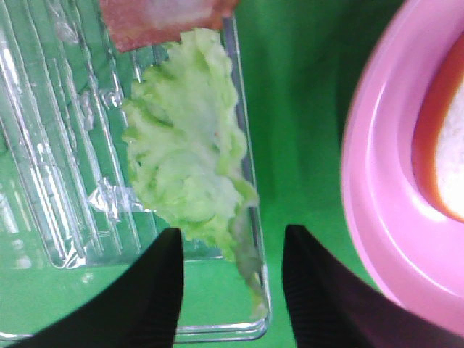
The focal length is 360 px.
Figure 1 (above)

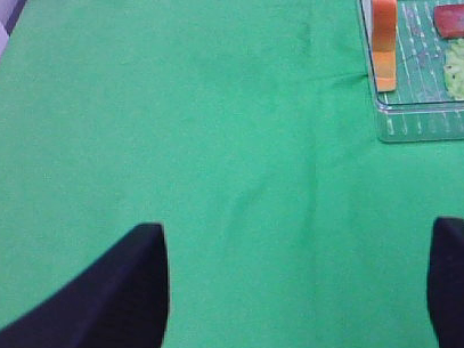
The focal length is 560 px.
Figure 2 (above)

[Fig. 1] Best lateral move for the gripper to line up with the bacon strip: left.
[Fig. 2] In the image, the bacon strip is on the right.
